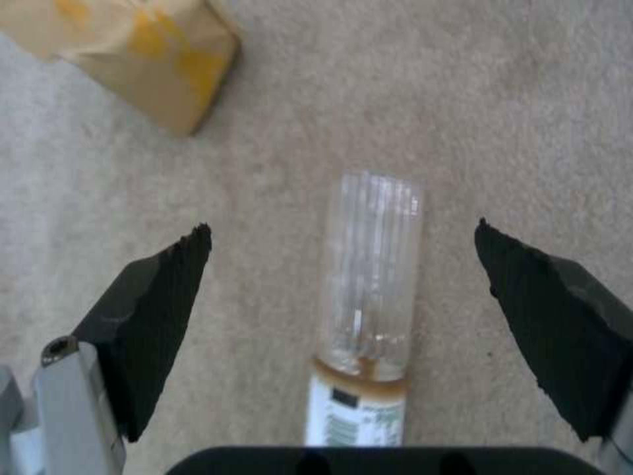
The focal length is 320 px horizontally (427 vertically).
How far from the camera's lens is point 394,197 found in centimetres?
20.3

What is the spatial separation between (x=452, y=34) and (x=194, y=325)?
23.8 centimetres

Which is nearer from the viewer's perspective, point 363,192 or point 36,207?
point 363,192

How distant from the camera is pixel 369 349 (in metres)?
0.177

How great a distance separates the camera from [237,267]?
0.792 ft

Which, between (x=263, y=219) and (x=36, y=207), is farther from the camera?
(x=36, y=207)

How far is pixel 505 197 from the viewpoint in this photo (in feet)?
0.621

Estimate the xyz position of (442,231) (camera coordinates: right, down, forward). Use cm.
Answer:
(7.8, -0.3, 19.8)

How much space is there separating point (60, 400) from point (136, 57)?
188mm

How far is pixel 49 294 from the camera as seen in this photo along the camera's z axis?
30.4 centimetres

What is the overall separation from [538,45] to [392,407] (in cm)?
17.9

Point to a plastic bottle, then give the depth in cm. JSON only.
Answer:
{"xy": [369, 284], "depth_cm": 19.7}

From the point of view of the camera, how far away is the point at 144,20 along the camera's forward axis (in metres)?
0.189

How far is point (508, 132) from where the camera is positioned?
19.1 centimetres

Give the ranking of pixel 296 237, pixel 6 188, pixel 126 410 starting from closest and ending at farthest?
1. pixel 126 410
2. pixel 296 237
3. pixel 6 188

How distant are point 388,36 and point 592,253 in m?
0.155

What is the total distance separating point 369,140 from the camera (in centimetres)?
21.7

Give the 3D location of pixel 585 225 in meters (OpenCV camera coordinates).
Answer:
(0.148, -0.005, 0.176)
